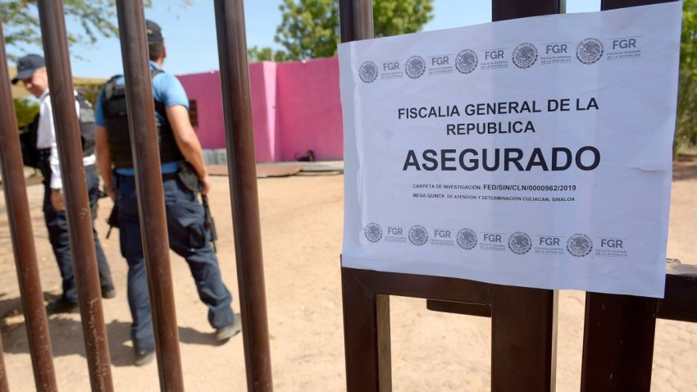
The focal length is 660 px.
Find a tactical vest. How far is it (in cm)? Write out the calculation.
Location: (122, 125)
Edges: (104, 84), (166, 161)
Size in the image = √((166 - 104)² + (161 - 84)²) = 99 px
Physical size ≈ 52.7 cm
Distance = focal length × physical size / size in the image = 660 × 52.7 / 99 = 351.3 cm
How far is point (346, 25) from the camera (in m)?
1.798
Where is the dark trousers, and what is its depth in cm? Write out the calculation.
Location: (182, 243)
Edges: (131, 176), (213, 327)
Size in the image = √((213 - 131)² + (327 - 176)²) = 172 px
Physical size ≈ 93.8 cm
Distance = focal length × physical size / size in the image = 660 × 93.8 / 172 = 359.9 cm
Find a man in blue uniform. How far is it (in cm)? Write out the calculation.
Location: (176, 198)
Edges: (147, 20), (216, 338)
Size in the image = √((216 - 147)² + (338 - 20)²) = 325 px
Physical size ≈ 175.3 cm
Distance = focal length × physical size / size in the image = 660 × 175.3 / 325 = 356.0 cm
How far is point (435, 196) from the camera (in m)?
1.758
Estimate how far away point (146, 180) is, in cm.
201.1
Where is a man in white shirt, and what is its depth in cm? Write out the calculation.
Location: (54, 182)
Edges: (39, 56), (76, 310)
Size in the image = √((76 - 39)² + (310 - 56)²) = 257 px
Physical size ≈ 158.0 cm
Distance = focal length × physical size / size in the image = 660 × 158.0 / 257 = 405.8 cm
